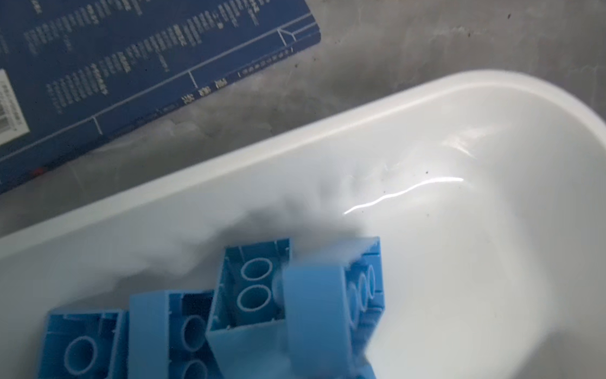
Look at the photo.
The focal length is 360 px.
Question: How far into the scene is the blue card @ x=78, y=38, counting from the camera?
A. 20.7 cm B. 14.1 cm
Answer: A

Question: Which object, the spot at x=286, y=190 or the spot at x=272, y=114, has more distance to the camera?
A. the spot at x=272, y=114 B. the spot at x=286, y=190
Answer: A

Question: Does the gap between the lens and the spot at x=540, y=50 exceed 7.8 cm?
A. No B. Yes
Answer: B

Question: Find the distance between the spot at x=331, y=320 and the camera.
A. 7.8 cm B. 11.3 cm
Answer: B

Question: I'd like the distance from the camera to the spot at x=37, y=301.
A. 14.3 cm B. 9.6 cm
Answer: A

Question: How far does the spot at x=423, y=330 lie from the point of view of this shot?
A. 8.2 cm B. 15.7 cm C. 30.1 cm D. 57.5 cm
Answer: B

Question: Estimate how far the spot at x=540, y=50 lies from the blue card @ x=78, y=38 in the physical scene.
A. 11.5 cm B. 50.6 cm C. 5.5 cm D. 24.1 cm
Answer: D

